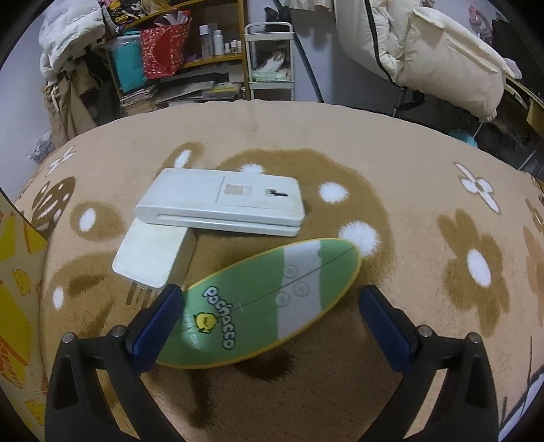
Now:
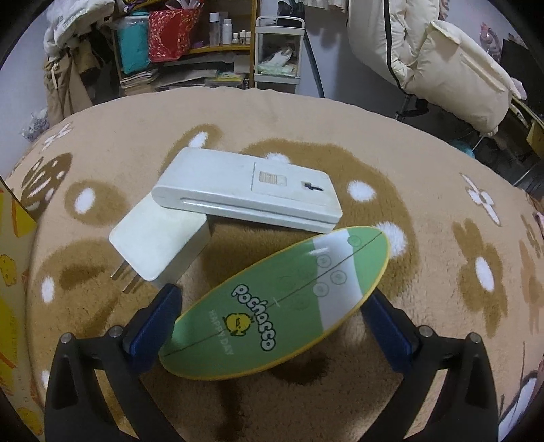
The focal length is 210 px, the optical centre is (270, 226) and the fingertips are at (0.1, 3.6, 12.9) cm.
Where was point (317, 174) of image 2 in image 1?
[285, 181]
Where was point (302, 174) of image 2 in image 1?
[269, 182]
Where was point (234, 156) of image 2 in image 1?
[206, 172]
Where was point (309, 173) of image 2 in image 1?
[276, 180]
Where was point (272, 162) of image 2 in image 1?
[242, 174]
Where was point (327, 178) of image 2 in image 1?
[294, 183]
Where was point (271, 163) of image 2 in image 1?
[241, 175]
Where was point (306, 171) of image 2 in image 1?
[273, 178]
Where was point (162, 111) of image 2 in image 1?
[152, 132]
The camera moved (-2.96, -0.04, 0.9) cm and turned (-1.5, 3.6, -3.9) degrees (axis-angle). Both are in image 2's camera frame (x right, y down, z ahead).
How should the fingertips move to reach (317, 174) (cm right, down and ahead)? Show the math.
Same point in image 1: (285, 181)
Lens distortion: small
Without the rotation = (285, 181) rotated by (1.5, -3.6, 3.9) degrees = (275, 176)
Shift in x = 275 − 317 = -42 px
Pixels from centre = 275 − 270 = 5 px
Depth = (focal length × move right − pixels from centre × move ahead) / shift = (210 × (-2.96) − 5 × 0.9) / (-42) = (-621.6 − 4.5) / (-42) = -626.1 / (-42) = 14.9 cm
Right of the camera ≈ 3.5 cm
Down from the camera ≈ -3.8 cm
From the fingertips = (right, down, depth) − fingertips = (3.5, -3.8, 14.9) − (0.1, 3.6, 12.9) = (3.4, -7.4, 2.0) cm
Between the fingers? no
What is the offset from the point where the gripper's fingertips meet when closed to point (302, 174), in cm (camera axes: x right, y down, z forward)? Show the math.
Same point in image 1: (269, 182)
Lens distortion: small
Without the rotation = (269, 182) rotated by (1.5, -3.6, 3.9) degrees = (259, 176)
Shift in x = 259 − 302 = -43 px
Pixels from centre = 259 − 270 = -11 px
Depth = (focal length × move right − pixels from centre × move ahead) / shift = (210 × (-2.96) − (-11) × 0.9) / (-43) = (-621.6 − (-9.9)) / (-43) = -611.7 / (-43) = 14.2 cm
Right of the camera = (x − centre x) × depth / focal length = (302 − 270) × 14.2 / 210 = 2.2 cm
Down from the camera = (y − centre y) × depth / focal length = (174 − 226) × 14.2 / 210 = -3.5 cm
From the fingertips = (right, down, depth) − fingertips = (2.2, -3.5, 14.2) − (0.1, 3.6, 12.9) = (2.1, -7.1, 1.3) cm
Between the fingers? no
